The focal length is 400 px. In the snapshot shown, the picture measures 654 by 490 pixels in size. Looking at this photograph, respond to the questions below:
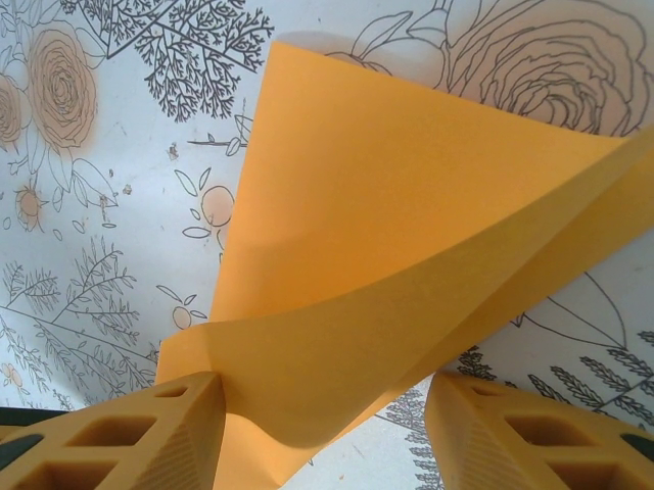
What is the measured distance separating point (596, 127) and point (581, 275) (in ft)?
0.09

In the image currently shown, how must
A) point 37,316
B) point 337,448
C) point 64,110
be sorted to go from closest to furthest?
point 337,448 → point 64,110 → point 37,316

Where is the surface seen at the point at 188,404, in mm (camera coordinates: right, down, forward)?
(-26, 30, 75)

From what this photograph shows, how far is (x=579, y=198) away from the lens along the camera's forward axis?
69mm

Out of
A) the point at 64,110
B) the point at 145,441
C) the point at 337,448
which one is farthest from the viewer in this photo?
the point at 64,110

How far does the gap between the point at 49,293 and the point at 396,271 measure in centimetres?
15.8

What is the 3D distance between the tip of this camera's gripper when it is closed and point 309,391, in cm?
0.5

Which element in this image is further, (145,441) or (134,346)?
(134,346)

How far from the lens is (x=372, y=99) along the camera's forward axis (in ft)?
0.27

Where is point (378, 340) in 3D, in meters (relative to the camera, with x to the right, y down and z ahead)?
(0.011, 0.021, 0.087)

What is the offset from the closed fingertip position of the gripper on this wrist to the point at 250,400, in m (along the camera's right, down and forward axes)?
(-0.020, 0.004, 0.005)

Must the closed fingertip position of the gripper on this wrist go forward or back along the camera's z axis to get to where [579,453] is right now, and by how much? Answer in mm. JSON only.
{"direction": "back", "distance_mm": 34}

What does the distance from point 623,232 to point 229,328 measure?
0.08 metres

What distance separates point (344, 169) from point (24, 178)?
0.14m

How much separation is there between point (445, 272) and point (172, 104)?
8.7 centimetres

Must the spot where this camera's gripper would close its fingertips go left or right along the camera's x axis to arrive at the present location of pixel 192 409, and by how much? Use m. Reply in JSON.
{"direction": "left", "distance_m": 0.026}

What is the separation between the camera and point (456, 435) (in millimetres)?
81

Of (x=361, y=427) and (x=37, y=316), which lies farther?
(x=37, y=316)

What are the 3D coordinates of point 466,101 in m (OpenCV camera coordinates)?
(0.026, -0.026, 0.074)

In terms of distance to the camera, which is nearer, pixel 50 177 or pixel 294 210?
pixel 294 210

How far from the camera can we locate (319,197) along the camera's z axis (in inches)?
3.65

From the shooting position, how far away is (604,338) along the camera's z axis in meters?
0.07

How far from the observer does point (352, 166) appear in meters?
0.09

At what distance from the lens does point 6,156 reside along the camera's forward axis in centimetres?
16.3

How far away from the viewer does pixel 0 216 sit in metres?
0.18

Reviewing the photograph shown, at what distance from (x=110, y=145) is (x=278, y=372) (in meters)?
0.09

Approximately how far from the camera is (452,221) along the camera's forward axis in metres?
0.08
